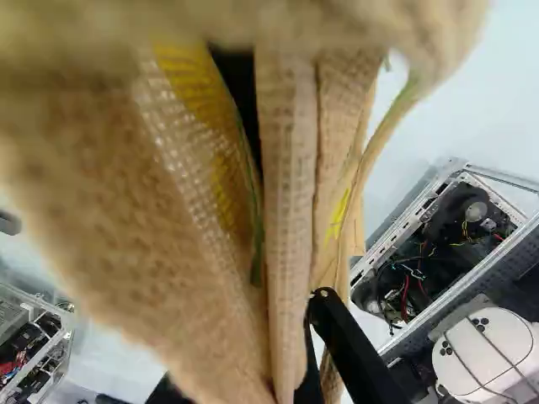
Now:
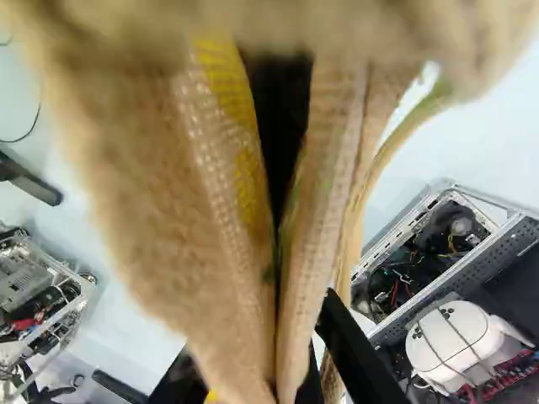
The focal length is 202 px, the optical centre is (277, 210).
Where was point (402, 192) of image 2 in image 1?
[405, 177]
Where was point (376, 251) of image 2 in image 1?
[381, 245]
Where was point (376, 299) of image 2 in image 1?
[386, 297]
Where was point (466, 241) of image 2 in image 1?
[482, 226]
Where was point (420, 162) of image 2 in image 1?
[423, 141]
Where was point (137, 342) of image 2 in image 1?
[136, 363]
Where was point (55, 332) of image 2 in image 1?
[44, 368]
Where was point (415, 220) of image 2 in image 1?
[423, 207]
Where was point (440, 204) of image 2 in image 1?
[450, 187]
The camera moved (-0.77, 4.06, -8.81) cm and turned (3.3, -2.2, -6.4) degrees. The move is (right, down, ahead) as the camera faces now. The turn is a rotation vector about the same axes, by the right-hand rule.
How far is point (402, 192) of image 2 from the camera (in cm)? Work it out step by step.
Same point in image 1: (405, 177)
Lens distortion: small
Without the rotation = (405, 177) rotated by (-3.3, 2.2, 6.4) degrees = (418, 203)
Parallax in x = 418 - 402 = 16 px
Pixels from centre = 418 - 277 = 141 px
Depth = (focal length × move right - pixels from centre × move ahead) / parallax = (202 × (-0.77) - 141 × (-8.81)) / 16 = (-155.54 - (-1242.21)) / 16 = 1086.67 / 16 = 67.9 cm
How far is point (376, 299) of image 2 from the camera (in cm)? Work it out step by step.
Same point in image 1: (386, 297)
Lens distortion: small
Without the rotation = (386, 297) rotated by (-3.3, 2.2, 6.4) degrees = (388, 326)
Parallax in y = 326 - 299 = 27 px
Pixels from centre = 326 - 210 = 116 px
Depth = (focal length × move down - pixels from centre × move ahead) / parallax = (202 × 4.06 - 116 × (-8.81)) / 27 = (820.12 - (-1021.96)) / 27 = 1842.08 / 27 = 68.2 cm
